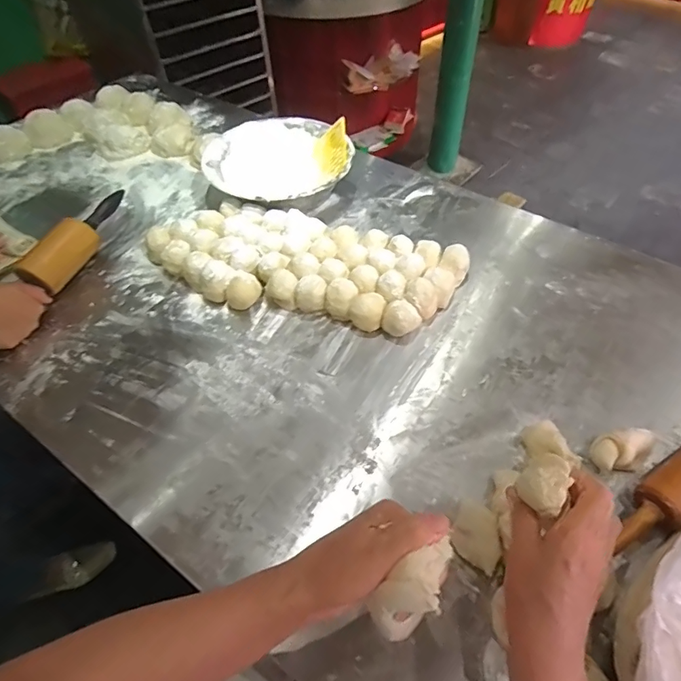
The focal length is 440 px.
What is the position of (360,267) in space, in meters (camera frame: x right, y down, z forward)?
(0.032, -0.116, 0.684)

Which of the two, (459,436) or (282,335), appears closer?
(459,436)

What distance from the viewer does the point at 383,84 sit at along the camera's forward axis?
198.5 centimetres

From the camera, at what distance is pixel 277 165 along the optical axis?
89.2 centimetres

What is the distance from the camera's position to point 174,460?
0.56 meters

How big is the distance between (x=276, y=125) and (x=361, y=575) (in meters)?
0.85

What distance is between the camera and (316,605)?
33.8 cm

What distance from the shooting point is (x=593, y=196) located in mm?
2097

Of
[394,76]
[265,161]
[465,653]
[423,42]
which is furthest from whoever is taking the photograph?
[423,42]

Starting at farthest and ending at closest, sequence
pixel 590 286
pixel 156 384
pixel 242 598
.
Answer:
pixel 590 286 > pixel 156 384 > pixel 242 598

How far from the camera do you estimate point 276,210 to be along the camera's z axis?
0.76 meters

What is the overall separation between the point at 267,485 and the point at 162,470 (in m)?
0.13

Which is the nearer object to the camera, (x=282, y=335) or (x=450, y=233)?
(x=282, y=335)

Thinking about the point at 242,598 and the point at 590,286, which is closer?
the point at 242,598

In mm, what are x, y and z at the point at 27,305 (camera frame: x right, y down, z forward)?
(-467, -56, 697)

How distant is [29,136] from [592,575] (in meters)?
1.31

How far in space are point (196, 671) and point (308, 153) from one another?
2.754 feet

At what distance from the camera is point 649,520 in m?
0.46

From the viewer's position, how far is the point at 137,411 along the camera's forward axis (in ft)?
2.01

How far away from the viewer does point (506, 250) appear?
763 mm

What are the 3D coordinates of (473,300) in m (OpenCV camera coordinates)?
(0.216, -0.066, 0.699)

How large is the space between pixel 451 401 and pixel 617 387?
0.23 m

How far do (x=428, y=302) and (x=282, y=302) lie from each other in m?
0.23
